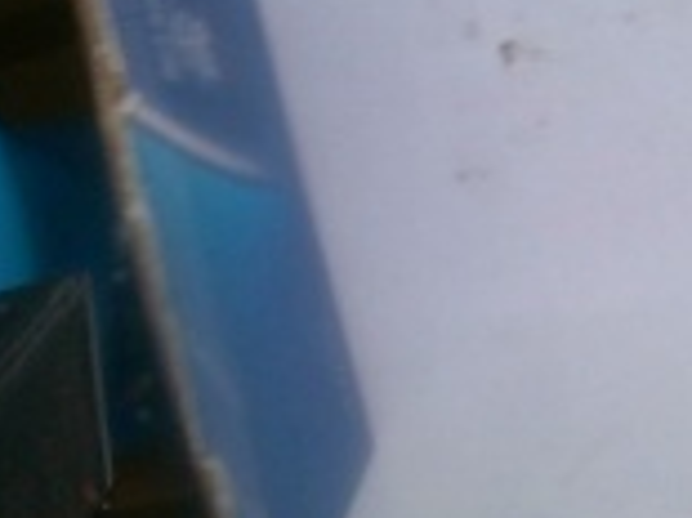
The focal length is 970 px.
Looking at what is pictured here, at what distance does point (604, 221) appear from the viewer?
312mm

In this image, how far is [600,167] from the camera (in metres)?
0.31

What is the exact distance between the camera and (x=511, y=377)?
321mm

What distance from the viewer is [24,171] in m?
0.18

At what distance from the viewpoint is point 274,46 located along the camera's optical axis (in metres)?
0.32

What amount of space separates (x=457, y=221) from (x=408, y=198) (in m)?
0.02

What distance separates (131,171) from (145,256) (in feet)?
0.05

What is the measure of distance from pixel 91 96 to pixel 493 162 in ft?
0.43

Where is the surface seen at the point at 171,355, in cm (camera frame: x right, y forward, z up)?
(-2.8, 16.0, -1.6)

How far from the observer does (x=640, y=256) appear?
0.31 metres

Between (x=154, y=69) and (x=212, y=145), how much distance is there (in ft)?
0.11

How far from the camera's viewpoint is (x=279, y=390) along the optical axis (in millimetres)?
218

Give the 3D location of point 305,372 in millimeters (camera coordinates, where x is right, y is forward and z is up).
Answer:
(-10, 251, -29)

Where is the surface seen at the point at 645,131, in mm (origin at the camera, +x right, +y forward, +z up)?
(97, 308, 41)

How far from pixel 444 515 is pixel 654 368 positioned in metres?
0.09

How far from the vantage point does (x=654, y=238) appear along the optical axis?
31.1 cm

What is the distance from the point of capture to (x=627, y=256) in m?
0.31
